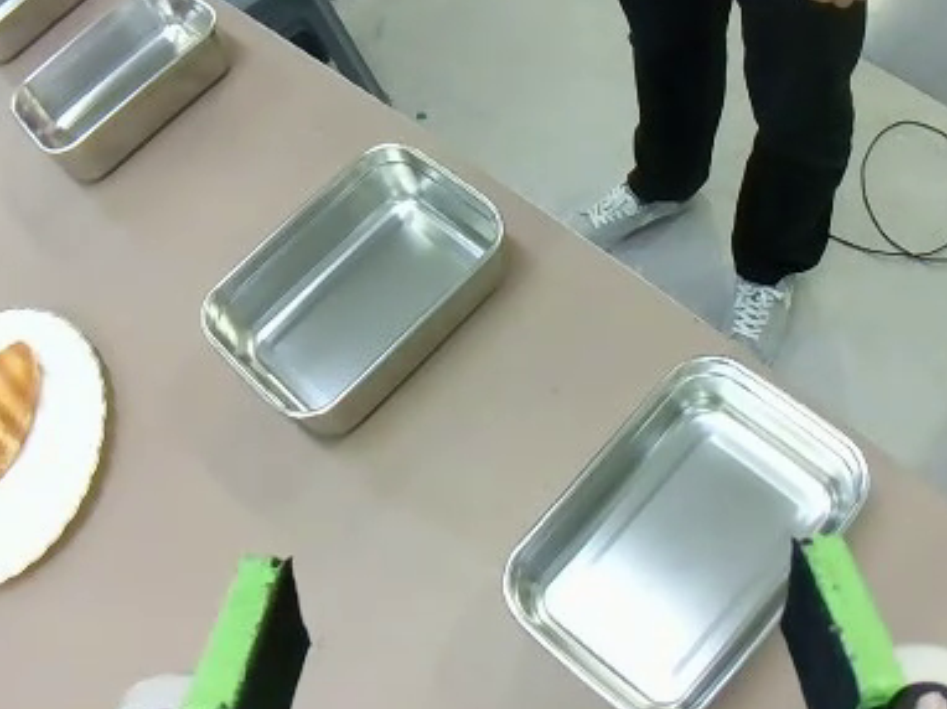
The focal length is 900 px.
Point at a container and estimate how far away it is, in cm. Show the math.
Location: (648, 578)
Edges: (575, 670), (799, 408)
Apparent size = √((799 − 575)² + (670 − 408)²) = 345 px
Physical size ≈ 19.0 cm
Depth = focal length × physical size ÷ apparent size = 900 × 19.0 ÷ 345 = 49.6 cm
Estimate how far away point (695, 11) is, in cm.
116.6
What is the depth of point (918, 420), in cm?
140.1
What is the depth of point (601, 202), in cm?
164.2
